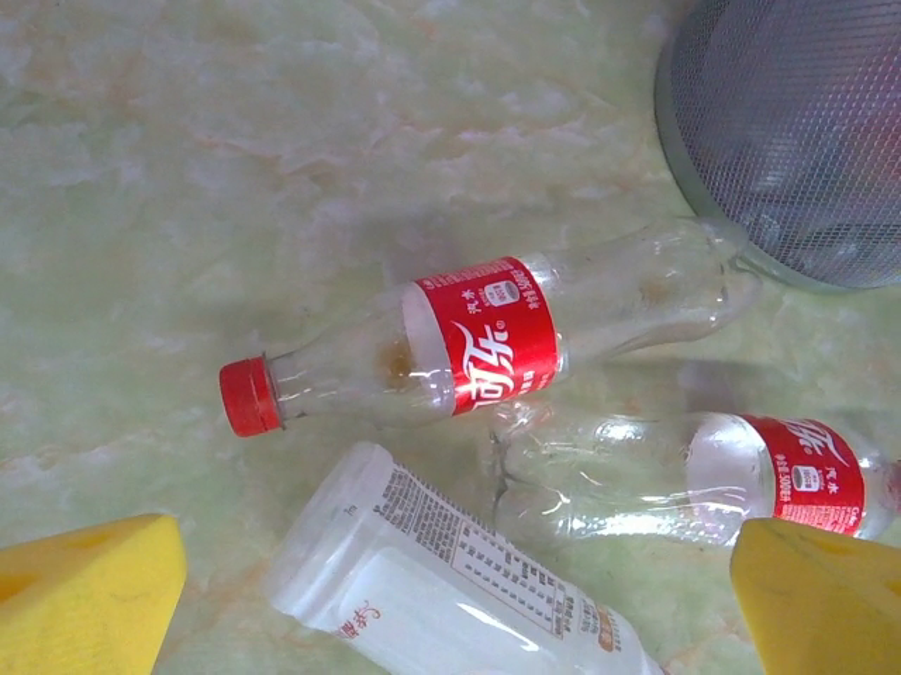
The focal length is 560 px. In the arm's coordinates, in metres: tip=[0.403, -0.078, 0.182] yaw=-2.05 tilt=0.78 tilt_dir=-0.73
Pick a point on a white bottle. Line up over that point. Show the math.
White bottle: at (451, 577)
Where the gripper would land: (386, 489)
Error right in the picture ≈ 0.023 m
Error up in the picture ≈ -0.030 m
Picture right, in the arm's axes = (cos(yaw), sin(yaw)) = (cos(-2.05), sin(-2.05)) = (-0.461, -0.887)
Picture up, in the arm's axes = (-sin(yaw), cos(yaw)) = (0.887, -0.461)
Move = error right · picture right + error up · picture up = 0.023 · (-0.461, -0.887) + (-0.030) · (0.887, -0.461) = (-0.037, -0.007) m
New position = tip + move = (0.403, -0.078) + (-0.037, -0.007) = (0.366, -0.085) m
Length of the move = √((-0.037)² + (-0.007)²) = 0.038 m
Lined up to begin with (within 0.02 m)? 0.038 ≥ 0.02, so no
